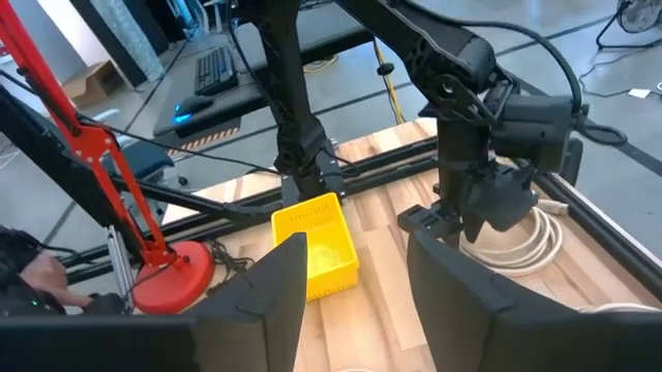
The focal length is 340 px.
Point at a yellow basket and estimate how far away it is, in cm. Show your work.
Pixel: (313, 217)
Endpoints: (300, 203), (330, 294)
Span in the image = sqrt((330 - 300)^2 + (294 - 203)^2) = 96 px
True span ≈ 15.8 cm
Distance from the camera = focal length * true span / span in the image = 340 * 15.8 / 96 = 56.0 cm
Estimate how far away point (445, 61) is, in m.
0.325
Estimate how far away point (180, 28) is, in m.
5.387
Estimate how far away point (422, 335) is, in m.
0.422
